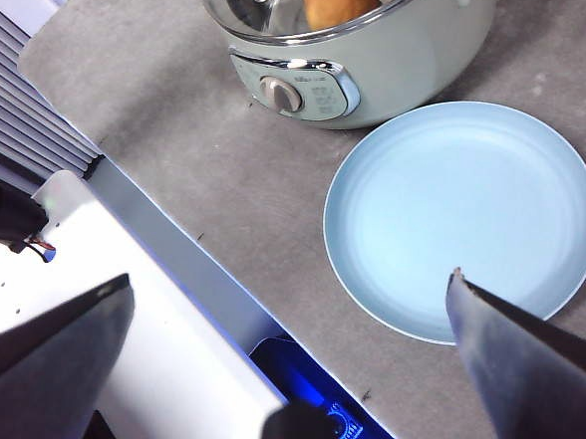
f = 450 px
Question: If the photo were mistakenly rotated 180 degrees and then flipped left-to-right, which side of centre would the white platform at (x=169, y=349) be on, left or right?
A: right B: left
Answer: B

Question: Where, left or right, would the white platform at (x=169, y=349) be in a top-bottom flipped copy of the picture?
A: right B: left
Answer: B

